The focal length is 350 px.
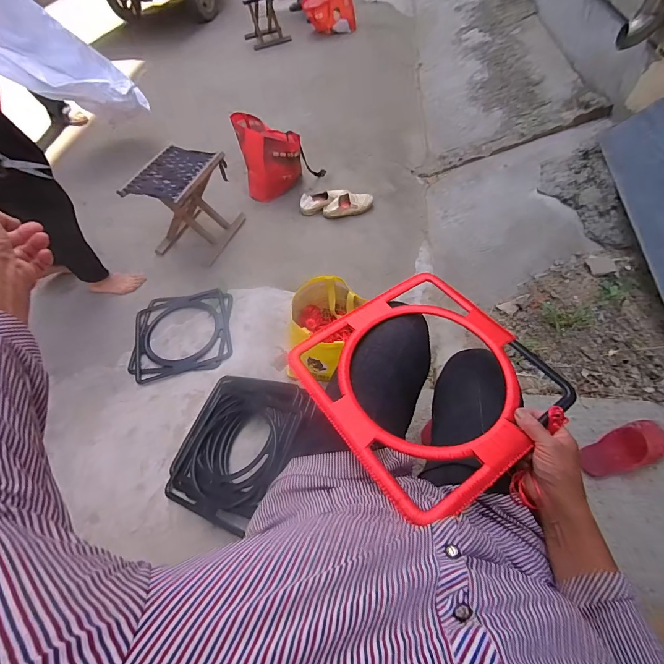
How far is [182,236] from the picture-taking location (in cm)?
148.4

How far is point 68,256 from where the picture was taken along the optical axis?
3.919 ft

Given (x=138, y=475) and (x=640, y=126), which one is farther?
(x=640, y=126)

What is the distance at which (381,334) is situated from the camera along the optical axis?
59.4 cm

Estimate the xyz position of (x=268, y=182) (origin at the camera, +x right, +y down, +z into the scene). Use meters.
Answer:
(-0.273, -0.643, 1.520)

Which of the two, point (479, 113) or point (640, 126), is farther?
point (479, 113)

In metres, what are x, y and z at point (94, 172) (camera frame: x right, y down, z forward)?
(-1.226, -0.824, 1.821)

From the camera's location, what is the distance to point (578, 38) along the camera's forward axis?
154.9cm

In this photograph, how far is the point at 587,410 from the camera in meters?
0.905

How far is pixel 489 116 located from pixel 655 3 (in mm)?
637

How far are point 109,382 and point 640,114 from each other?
190.7 centimetres

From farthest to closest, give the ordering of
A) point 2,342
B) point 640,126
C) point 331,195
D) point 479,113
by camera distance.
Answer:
point 479,113
point 331,195
point 640,126
point 2,342

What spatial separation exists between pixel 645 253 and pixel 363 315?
3.361 ft

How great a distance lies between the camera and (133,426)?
3.503 ft

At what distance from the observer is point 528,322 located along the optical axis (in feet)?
3.748

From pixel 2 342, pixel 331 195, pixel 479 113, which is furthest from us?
pixel 479 113

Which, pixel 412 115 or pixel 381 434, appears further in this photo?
pixel 412 115

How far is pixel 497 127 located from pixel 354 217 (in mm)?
806

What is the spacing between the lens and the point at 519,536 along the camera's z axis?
0.441 meters

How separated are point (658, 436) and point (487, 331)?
1.916 feet

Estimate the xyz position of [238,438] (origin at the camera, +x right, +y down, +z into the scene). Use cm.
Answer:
(-27.4, 31.2, 103.4)

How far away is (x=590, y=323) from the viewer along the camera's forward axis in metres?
1.027

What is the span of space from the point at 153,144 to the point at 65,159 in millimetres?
492
